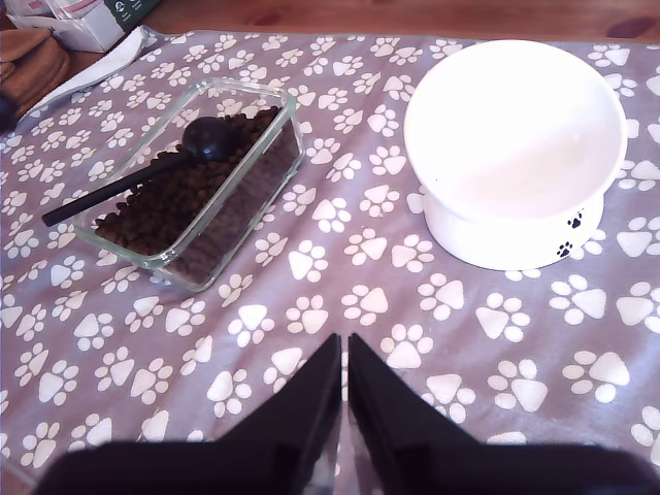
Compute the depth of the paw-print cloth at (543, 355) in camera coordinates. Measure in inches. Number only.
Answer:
10.9
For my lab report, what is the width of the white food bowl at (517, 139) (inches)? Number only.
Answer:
4.9
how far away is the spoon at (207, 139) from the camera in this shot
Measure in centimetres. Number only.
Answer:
38.9
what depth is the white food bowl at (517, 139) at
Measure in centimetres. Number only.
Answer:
31.8
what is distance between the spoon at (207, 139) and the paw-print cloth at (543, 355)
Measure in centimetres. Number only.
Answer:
29.8
